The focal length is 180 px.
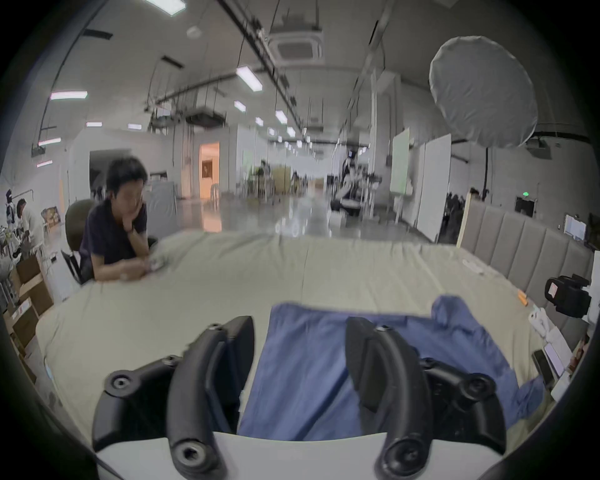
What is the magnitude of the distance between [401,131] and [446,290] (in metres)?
6.214

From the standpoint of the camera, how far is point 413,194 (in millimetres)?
3246

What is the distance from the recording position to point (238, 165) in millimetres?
6134

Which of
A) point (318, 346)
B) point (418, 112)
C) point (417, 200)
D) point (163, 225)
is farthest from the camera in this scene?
point (418, 112)

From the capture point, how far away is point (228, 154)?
19.449 feet

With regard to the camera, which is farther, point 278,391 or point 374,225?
point 374,225

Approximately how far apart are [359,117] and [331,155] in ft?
6.402

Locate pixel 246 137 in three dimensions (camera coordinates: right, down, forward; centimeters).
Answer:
(-215.4, -411.4, 611.1)

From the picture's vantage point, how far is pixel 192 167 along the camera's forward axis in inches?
238.62

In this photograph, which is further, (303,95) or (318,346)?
(303,95)

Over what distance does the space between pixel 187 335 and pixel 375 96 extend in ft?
22.981

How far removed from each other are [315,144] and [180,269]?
7.234m

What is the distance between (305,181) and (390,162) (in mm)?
3243

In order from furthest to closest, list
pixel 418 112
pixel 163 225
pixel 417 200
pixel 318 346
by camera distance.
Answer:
1. pixel 418 112
2. pixel 417 200
3. pixel 163 225
4. pixel 318 346

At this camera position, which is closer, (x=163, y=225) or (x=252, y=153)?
(x=163, y=225)

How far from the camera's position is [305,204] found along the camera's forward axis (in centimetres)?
532.3

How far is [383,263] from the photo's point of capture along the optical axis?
2.256 feet

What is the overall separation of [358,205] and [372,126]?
11.316 feet

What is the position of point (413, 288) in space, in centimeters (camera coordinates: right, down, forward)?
(38.3, 16.1, 51.0)

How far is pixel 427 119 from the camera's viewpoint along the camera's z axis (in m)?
4.580

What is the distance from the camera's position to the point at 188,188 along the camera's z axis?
242.64 inches

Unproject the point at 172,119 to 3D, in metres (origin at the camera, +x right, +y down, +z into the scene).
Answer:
(-4.812, -4.596, 4.502)

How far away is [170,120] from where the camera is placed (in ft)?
14.695
